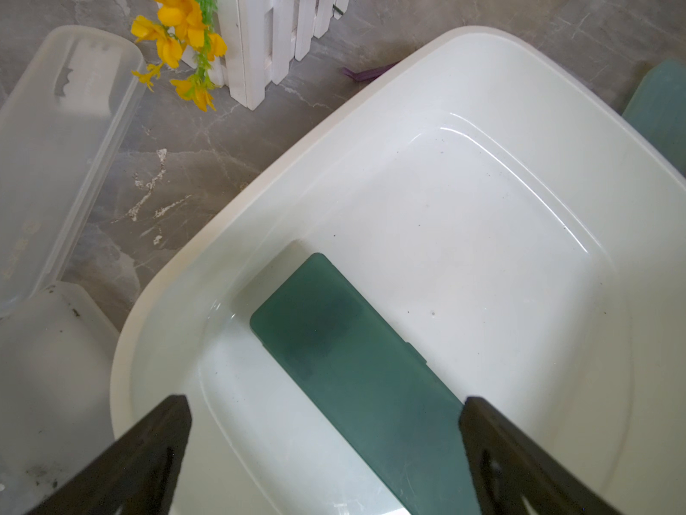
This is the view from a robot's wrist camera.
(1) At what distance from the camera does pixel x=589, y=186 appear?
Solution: roughly 28 centimeters
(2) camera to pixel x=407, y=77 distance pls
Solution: roughly 20 centimeters
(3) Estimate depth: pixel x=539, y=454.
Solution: roughly 7 centimeters
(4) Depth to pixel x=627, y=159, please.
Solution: roughly 25 centimeters
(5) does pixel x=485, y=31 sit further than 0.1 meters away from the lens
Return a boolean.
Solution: true
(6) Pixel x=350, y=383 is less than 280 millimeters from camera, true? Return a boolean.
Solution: true
